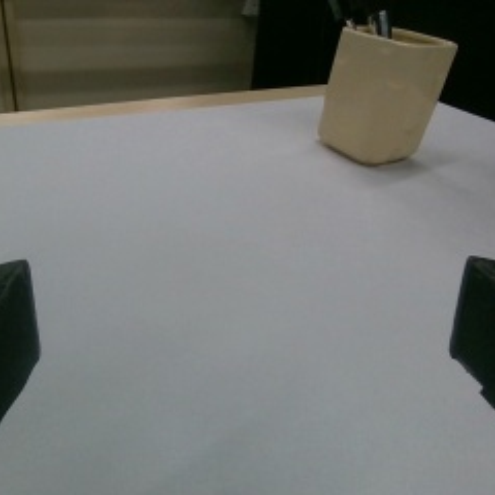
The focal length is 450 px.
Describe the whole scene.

A pale grey-white tabletop fills most of the view, with a cream cup holding a few pen-like items near the far right edge. Two dark gripper fingers show at the left and right sides. The background is dim, with a beige panel on the left and a black area on the right.

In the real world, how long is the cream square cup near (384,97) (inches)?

5.5

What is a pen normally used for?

Writing or drawing

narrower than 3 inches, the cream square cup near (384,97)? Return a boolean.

False

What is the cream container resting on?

The pale table surface

